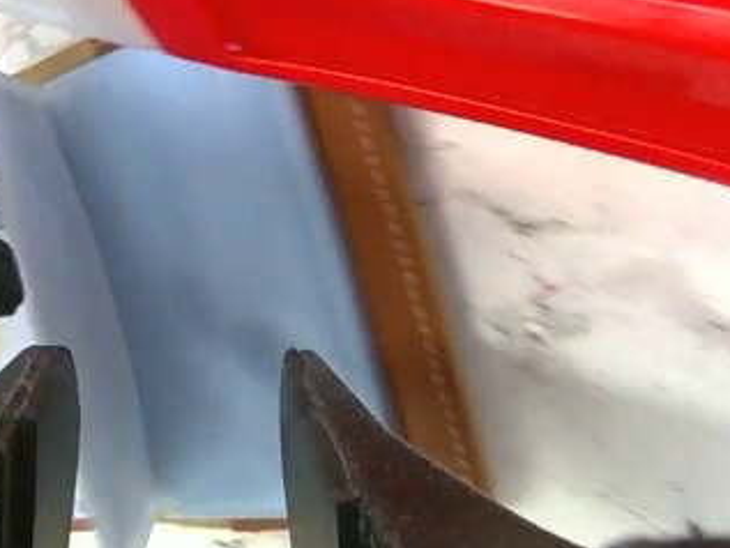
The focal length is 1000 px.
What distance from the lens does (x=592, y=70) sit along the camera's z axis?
0.12 m

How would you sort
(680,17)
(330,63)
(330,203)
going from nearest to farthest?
(680,17)
(330,63)
(330,203)

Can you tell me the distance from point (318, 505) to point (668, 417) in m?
0.08

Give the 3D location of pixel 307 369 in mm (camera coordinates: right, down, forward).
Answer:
(-8, 13, 133)

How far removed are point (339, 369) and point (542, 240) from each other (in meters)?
0.04

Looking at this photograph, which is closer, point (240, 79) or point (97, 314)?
point (240, 79)

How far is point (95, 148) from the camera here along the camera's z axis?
0.20m

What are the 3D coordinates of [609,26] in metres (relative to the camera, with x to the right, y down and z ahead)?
(0.025, -0.026, 0.111)

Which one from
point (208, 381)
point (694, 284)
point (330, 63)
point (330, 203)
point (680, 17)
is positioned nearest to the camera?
point (680, 17)

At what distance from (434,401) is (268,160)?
0.172 ft

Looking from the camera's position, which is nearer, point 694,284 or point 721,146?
point 721,146

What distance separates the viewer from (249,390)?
196 mm

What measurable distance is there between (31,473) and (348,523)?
43mm

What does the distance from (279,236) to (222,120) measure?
0.02m

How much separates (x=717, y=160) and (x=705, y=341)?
0.155ft

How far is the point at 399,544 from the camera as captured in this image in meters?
0.08

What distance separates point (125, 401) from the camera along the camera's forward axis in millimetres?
205

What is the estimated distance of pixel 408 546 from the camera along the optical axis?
77 mm

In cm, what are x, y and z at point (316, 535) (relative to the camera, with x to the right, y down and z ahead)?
(-0.5, 2.6, 10.2)

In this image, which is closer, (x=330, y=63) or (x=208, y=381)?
(x=330, y=63)

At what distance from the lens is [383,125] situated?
0.17m

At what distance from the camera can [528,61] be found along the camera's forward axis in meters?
0.12

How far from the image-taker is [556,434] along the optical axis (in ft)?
0.57
